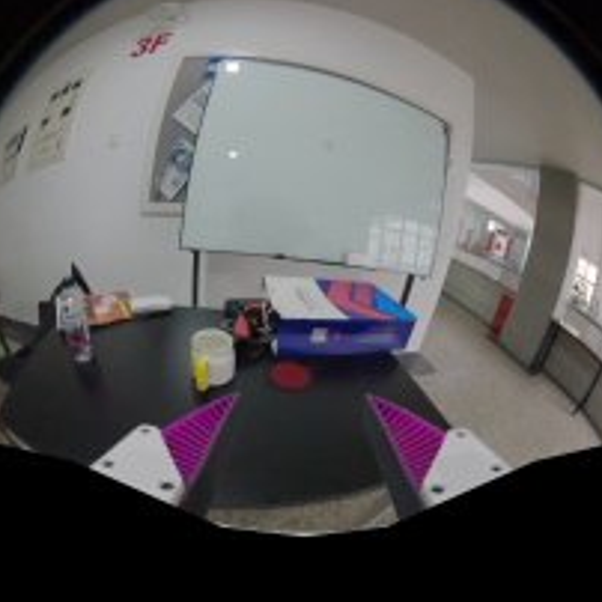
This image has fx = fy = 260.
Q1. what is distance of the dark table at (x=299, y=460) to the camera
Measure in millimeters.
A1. about 358 mm

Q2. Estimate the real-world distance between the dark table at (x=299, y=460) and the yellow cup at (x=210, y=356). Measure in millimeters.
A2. about 240 mm

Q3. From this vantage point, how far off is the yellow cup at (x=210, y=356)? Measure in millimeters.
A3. about 447 mm

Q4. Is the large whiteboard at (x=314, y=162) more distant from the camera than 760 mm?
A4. yes

